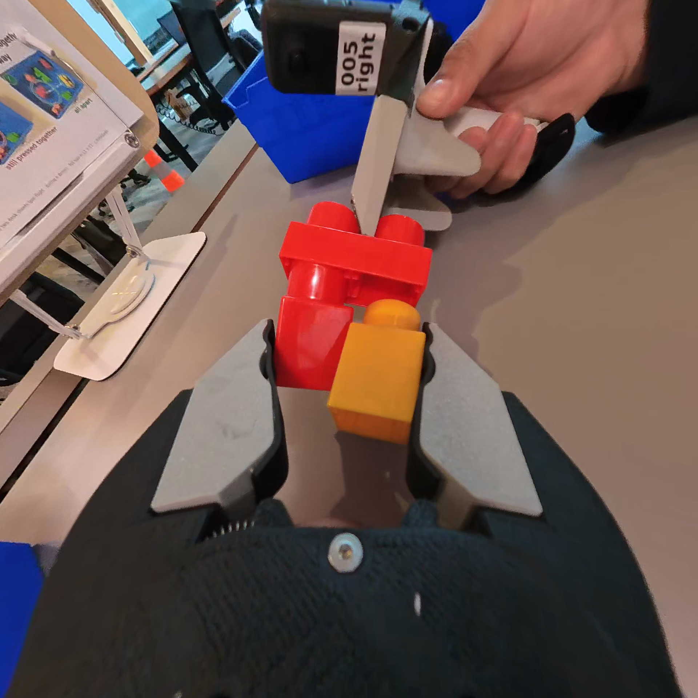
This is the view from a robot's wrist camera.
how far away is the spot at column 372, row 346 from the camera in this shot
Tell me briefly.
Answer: Looks like 11.3 cm.
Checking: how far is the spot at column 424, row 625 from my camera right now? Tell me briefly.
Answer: 4.2 cm, roughly.
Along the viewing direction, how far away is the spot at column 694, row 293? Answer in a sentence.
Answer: Its depth is about 14.0 cm.
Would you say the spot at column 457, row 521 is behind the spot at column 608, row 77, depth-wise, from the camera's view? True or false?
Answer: False
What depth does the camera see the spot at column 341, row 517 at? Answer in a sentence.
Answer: It's roughly 15.4 cm from the lens.
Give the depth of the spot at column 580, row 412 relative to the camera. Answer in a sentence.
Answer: That's 13.5 cm.
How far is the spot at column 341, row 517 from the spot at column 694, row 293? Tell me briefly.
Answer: roughly 20.5 cm
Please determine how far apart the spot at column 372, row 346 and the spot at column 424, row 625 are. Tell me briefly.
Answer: Approximately 8.2 cm.
